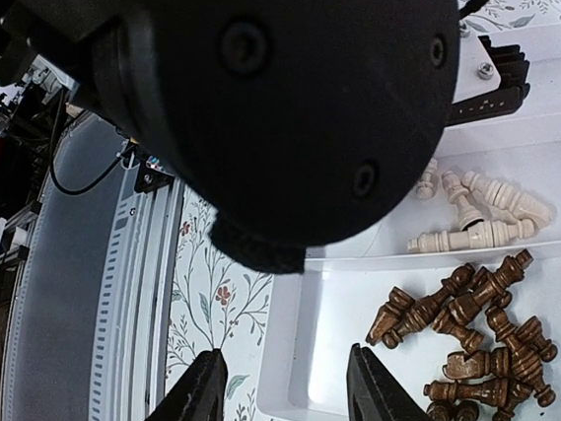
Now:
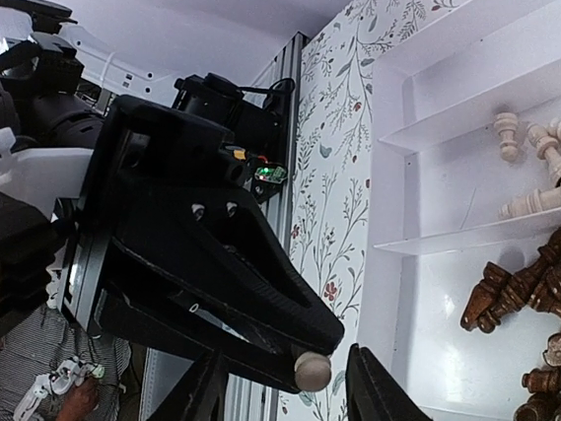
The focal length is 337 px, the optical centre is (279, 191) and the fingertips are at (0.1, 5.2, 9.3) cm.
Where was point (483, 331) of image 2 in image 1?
[387, 347]
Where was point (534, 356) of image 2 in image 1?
[431, 370]
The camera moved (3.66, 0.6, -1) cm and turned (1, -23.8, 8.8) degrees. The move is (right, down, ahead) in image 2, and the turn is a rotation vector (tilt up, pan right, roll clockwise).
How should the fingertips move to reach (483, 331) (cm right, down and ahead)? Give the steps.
Same point in image 1: (387, 347)
Lens distortion: too large to triangulate
Depth by eye ≈ 14.2 cm
Right of the camera ≈ 10.6 cm
Down from the camera ≈ 7.2 cm
Offset = (right, down, depth) − fingertips = (10.6, 7.2, 14.2) − (0.1, 5.2, 9.3) = (10.5, 2.0, 4.9) cm
Between the fingers? no
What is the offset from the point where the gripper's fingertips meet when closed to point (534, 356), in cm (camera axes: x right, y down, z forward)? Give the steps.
Same point in image 1: (431, 370)
Lens distortion: too large to triangulate
Depth by eye ≈ 12.0 cm
Right of the camera ≈ 12.7 cm
Down from the camera ≈ 8.2 cm
Offset = (right, down, depth) − fingertips = (12.7, 8.2, 12.0) − (0.1, 5.2, 9.3) = (12.6, 3.0, 2.7) cm
Between the fingers? no
